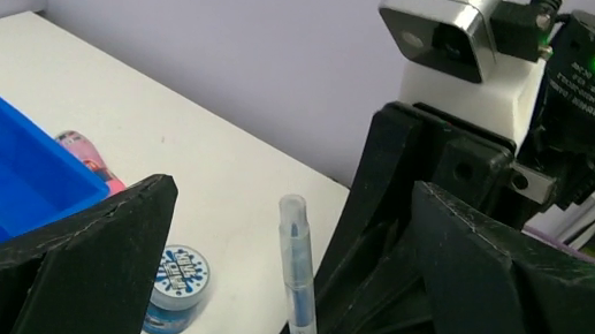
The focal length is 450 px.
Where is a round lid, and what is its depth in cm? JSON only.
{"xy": [182, 279], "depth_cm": 43.8}
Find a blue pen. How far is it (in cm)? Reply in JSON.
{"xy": [299, 327], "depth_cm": 17.0}
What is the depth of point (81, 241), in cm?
9.3
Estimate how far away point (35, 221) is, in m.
0.49
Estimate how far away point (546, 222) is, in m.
0.74
